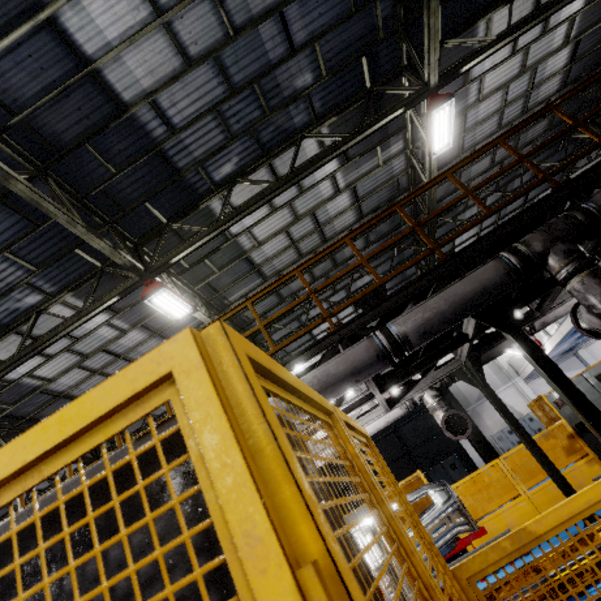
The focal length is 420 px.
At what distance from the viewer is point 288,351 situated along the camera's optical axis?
1982 cm

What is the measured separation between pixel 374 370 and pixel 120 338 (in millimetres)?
9282

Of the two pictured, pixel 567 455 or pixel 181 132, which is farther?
pixel 567 455

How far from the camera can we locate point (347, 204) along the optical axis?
42.1 feet

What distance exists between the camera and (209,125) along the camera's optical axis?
8261mm

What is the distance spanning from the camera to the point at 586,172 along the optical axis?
6.36m

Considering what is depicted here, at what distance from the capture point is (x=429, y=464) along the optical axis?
60.1ft

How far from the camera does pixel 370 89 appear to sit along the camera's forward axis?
371 inches

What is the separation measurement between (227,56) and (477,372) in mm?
8204

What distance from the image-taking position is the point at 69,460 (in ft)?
2.39

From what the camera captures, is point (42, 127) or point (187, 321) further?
point (187, 321)

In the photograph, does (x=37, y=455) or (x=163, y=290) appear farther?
(x=163, y=290)

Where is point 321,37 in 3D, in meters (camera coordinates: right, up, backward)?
(0.39, 5.18, -7.87)

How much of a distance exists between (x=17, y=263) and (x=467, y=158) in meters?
9.18

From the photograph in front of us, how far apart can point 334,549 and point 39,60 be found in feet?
25.5

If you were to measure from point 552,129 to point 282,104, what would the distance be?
1165cm

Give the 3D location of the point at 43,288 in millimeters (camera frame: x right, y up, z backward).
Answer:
(-6108, 293, -9488)

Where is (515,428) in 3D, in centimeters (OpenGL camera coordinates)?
(427, -252, -891)

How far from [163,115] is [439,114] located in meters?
6.02

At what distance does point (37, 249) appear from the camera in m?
8.54

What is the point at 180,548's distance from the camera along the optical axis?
78 cm

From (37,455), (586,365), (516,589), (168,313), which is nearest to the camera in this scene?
(37,455)

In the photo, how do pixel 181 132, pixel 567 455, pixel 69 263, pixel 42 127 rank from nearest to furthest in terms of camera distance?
pixel 42 127 → pixel 181 132 → pixel 69 263 → pixel 567 455
